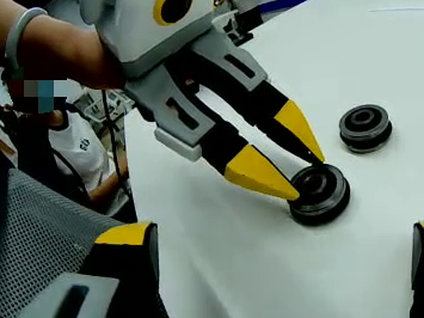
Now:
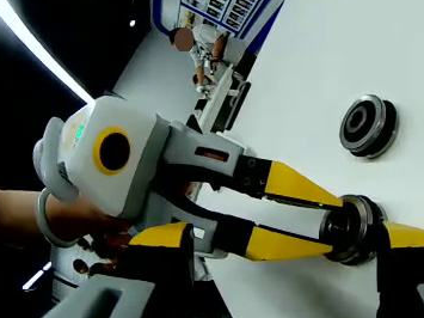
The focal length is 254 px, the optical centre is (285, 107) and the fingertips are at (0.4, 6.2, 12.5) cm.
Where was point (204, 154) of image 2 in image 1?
[232, 62]
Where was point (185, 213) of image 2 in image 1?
[186, 100]
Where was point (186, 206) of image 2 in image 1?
[188, 95]
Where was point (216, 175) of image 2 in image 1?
[235, 84]
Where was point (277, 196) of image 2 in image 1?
[280, 128]
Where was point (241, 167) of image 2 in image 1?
[259, 90]
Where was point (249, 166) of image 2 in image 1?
[265, 92]
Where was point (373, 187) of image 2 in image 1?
[349, 171]
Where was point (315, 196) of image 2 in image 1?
[312, 147]
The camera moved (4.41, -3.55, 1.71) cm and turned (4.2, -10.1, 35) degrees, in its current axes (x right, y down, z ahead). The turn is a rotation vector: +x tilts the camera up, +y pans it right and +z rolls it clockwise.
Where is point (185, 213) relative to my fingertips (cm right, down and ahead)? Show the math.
Match in image 1: (186, 100)
Lens distortion: too large to triangulate
Depth by eye ~ 14.0 cm
Right of the camera ~ -6.2 cm
Down from the camera ~ 6.6 cm
From the fingertips = (right, down, depth) - fingertips = (-6.2, 6.6, 14.0) - (0.4, 6.2, 12.5) = (-6.6, 0.4, 1.5) cm
Between the fingers? no
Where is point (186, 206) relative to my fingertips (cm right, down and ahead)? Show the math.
Match in image 1: (188, 95)
Lens distortion: too large to triangulate
Depth by eye ~ 14.7 cm
Right of the camera ~ -6.4 cm
Down from the camera ~ 6.4 cm
From the fingertips = (right, down, depth) - fingertips = (-6.4, 6.4, 14.7) - (0.4, 6.2, 12.5) = (-6.8, 0.2, 2.2) cm
Between the fingers? no
